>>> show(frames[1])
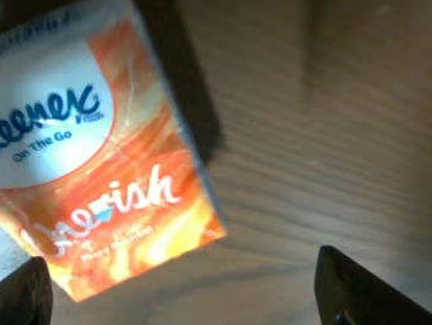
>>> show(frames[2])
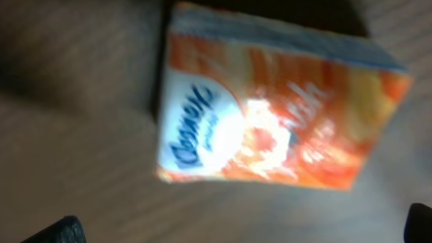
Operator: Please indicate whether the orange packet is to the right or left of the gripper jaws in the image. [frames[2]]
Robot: Right
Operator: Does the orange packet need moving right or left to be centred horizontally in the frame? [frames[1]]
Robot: Right
